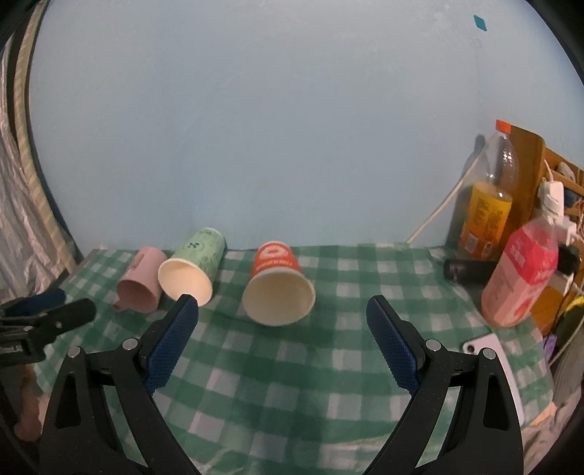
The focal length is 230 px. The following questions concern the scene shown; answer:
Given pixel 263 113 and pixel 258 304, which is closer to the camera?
pixel 258 304

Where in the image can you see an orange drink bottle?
[485,205]

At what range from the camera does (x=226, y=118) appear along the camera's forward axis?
305 millimetres

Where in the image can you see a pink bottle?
(522, 274)

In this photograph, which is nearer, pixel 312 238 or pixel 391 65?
pixel 391 65

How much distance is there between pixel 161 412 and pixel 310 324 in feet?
0.727

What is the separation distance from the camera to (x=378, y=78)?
24.6 cm

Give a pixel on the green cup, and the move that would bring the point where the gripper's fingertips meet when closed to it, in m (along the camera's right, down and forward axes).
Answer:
[192, 265], offset (-0.121, 0.000, 0.150)

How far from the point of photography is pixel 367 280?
33.5cm

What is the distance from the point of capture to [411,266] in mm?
345

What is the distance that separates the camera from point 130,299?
29.7 cm

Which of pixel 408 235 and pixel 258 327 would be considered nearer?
pixel 258 327

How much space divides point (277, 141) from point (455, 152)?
0.306 m

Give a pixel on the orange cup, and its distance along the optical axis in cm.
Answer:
[278, 285], 26.5 cm

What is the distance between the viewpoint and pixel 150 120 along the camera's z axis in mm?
308

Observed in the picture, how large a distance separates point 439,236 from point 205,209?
45.3cm

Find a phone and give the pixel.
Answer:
(510, 379)

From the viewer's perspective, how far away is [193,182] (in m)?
0.368

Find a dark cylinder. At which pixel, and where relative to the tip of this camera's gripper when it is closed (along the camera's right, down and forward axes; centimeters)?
[469, 270], offset (30.7, 1.8, 14.8)

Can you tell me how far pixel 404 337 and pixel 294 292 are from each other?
0.664ft

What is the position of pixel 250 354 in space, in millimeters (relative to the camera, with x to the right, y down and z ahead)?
(-40, 141, 246)

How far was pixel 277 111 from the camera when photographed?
295mm

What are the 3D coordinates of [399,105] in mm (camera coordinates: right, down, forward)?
(174, -199, 264)
